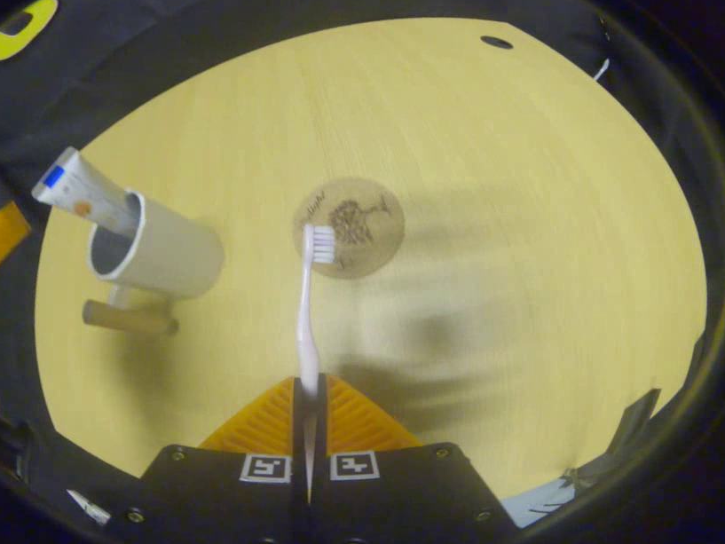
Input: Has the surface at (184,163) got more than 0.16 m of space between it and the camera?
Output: yes
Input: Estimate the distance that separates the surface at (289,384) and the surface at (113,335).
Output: 0.29 m
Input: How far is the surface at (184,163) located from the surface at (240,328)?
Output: 0.26 m
